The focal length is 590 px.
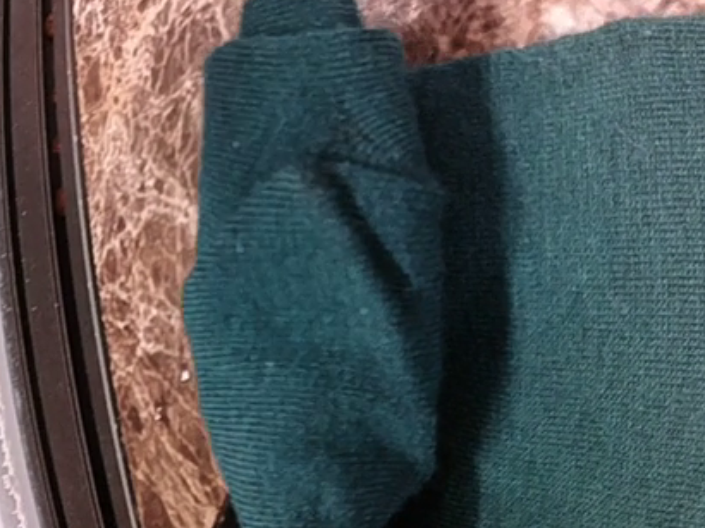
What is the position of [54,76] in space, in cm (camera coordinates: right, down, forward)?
(-8.3, -5.5, 14.7)

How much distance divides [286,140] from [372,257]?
1.6cm

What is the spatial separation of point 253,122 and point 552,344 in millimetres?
43

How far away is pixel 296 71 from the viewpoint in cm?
6.4

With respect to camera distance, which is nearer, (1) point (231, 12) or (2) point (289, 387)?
(2) point (289, 387)

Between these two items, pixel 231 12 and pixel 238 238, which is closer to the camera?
pixel 238 238

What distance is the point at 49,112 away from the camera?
0.149 metres

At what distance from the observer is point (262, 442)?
0.062 meters

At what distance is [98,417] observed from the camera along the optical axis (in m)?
0.133

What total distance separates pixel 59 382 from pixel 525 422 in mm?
126

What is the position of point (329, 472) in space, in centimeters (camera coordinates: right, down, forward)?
(-0.2, 2.2, 6.1)

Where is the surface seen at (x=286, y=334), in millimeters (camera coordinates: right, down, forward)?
(-7, 8, 63)

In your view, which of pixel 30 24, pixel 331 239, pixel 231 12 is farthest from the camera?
pixel 30 24

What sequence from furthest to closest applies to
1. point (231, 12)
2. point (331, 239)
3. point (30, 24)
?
point (30, 24) → point (231, 12) → point (331, 239)

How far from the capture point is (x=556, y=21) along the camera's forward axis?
0.237 feet

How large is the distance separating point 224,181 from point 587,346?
0.151ft

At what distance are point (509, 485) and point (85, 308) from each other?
11.0 cm

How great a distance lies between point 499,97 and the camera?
7.0 centimetres

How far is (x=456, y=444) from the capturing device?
0.073 metres

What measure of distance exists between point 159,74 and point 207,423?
0.082 metres

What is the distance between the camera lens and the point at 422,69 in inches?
2.98

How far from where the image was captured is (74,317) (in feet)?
0.458

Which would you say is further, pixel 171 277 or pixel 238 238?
pixel 171 277
